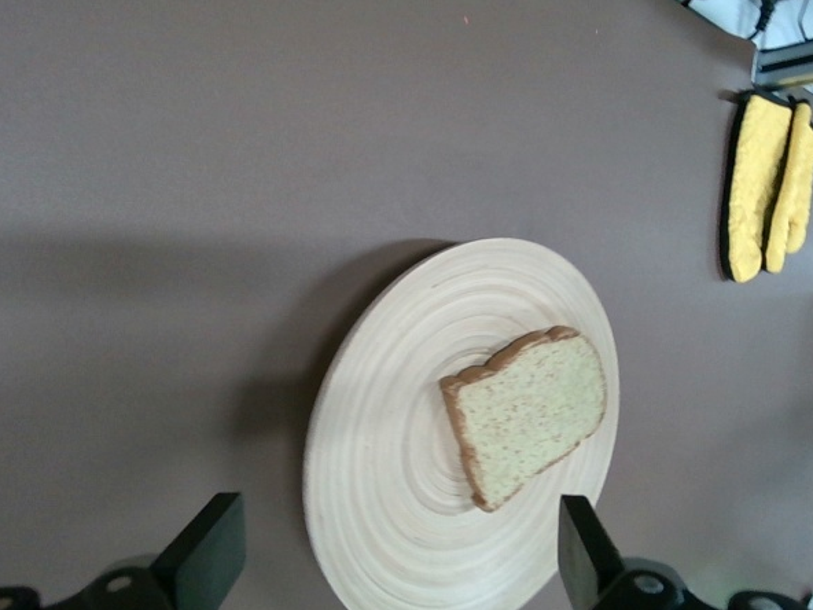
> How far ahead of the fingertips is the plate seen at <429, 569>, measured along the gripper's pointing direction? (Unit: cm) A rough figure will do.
Approximately 22 centimetres.
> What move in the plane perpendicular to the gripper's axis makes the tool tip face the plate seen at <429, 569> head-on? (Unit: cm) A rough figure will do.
About 1 centimetre to the right and 14 centimetres down.
